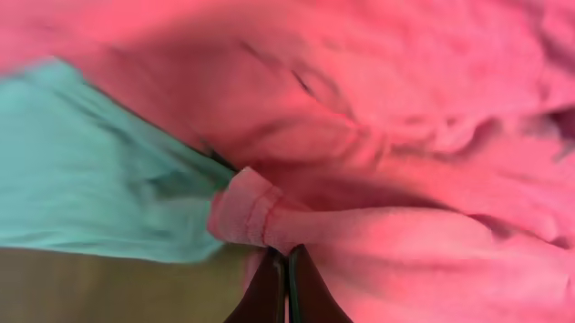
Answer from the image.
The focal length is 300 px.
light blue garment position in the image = x=87, y=170
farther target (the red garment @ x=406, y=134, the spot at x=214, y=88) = The spot at x=214, y=88
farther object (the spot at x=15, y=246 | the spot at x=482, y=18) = The spot at x=15, y=246
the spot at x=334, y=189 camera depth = 19.4cm
